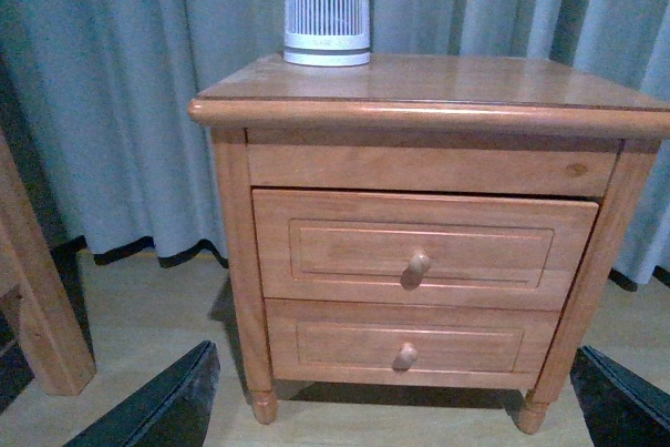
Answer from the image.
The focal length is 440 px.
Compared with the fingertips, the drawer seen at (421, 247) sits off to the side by 6.3 cm right.
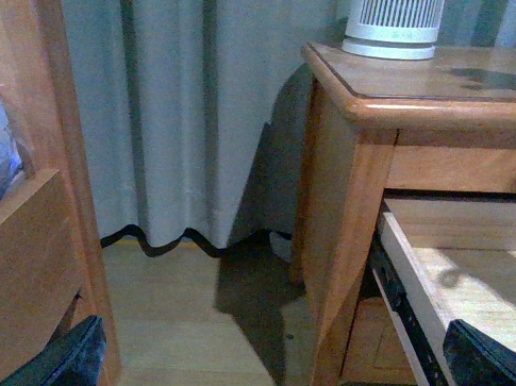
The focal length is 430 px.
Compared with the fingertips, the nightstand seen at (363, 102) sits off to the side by 10.6 cm right.
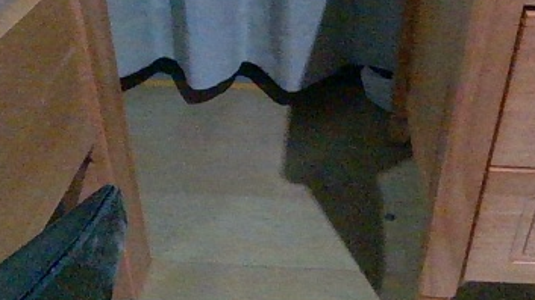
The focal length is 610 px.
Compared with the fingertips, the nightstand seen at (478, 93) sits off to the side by 12.0 cm right.
